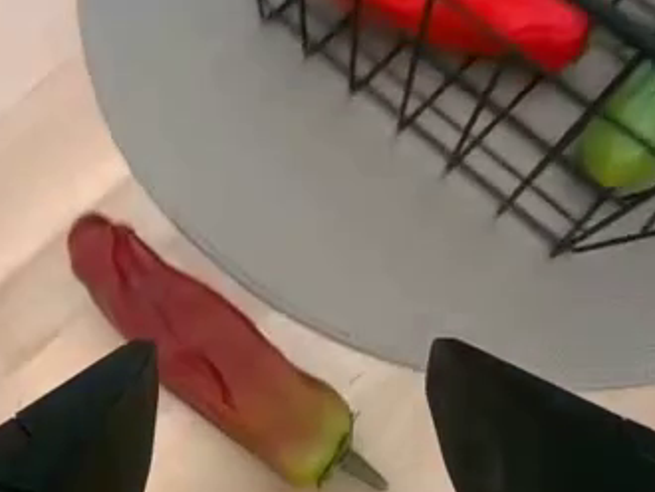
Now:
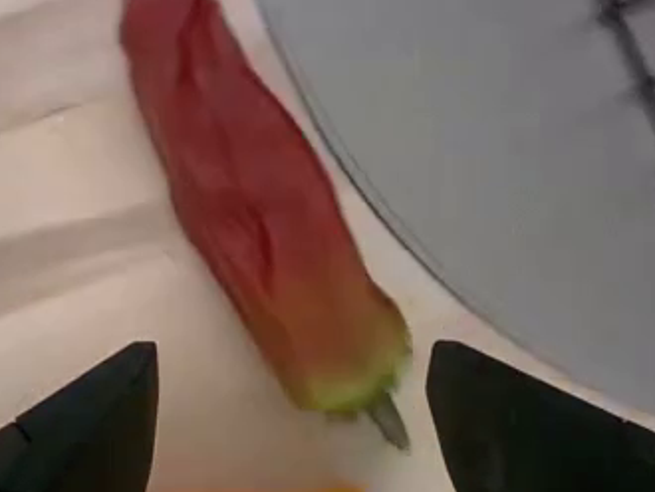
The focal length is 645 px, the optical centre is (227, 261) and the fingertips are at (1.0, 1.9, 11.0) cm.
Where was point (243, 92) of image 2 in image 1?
[166, 280]
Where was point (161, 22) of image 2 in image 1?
[98, 253]
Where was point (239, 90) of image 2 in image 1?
[163, 280]
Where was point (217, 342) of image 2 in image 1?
[222, 461]
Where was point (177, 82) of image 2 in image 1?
[121, 290]
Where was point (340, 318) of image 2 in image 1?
[288, 408]
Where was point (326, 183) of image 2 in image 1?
[243, 318]
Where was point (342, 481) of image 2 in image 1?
out of view
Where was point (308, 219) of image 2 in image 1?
[240, 348]
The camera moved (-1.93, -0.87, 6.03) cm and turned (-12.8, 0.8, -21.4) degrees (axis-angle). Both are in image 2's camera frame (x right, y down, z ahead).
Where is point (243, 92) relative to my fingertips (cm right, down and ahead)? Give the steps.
Same point in image 1: (166, 280)
Lens distortion: small
With the camera's turn undone = (166, 280) rotated by (12.8, -0.8, 21.4) degrees = (180, 111)
Disparity in x = 180 − 243 = -63 px
Pixels from centre = 180 − 227 = -47 px
Depth = (focal length × move right − pixels from centre × move ahead) / disparity = (645 × (-1.93) − (-47) × 6.03) / (-63) = (-1244.85 − (-283.41)) / (-63) = -961.44 / (-63) = 15.3 cm
Right of the camera = (x − centre x) × depth / focal length = (243 − 227) × 15.3 / 645 = 0.4 cm
Down from the camera = (y − centre y) × depth / focal length = (92 − 261) × 15.3 / 645 = -4.0 cm
Offset = (right, down, depth) − fingertips = (0.4, -4.0, 15.3) − (1.0, 1.9, 11.0) = (-0.6, -5.9, 4.3) cm
Between the fingers? no
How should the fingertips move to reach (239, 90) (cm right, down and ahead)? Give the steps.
Same point in image 1: (163, 280)
Lens distortion: small
With the camera's turn undone = (163, 280) rotated by (12.8, -0.8, 21.4) degrees = (177, 110)
Disparity in x = 177 − 239 = -62 px
Pixels from centre = 177 − 227 = -50 px
Depth = (focal length × move right − pixels from centre × move ahead) / disparity = (645 × (-1.93) − (-50) × 6.03) / (-62) = (-1244.85 − (-301.5)) / (-62) = -943.35 / (-62) = 15.2 cm
Right of the camera = (x − centre x) × depth / focal length = (239 − 227) × 15.2 / 645 = 0.3 cm
Down from the camera = (y − centre y) × depth / focal length = (90 − 261) × 15.2 / 645 = -4.0 cm
Offset = (right, down, depth) − fingertips = (0.3, -4.0, 15.2) − (1.0, 1.9, 11.0) = (-0.7, -5.9, 4.2) cm
Between the fingers? no
